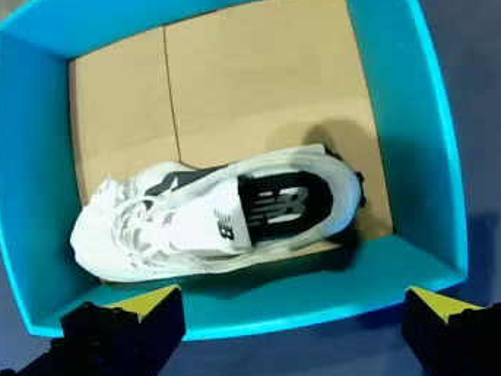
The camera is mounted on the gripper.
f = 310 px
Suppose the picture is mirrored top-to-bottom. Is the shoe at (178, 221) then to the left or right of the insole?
left
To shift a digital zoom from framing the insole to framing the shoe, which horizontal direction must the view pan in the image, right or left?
left
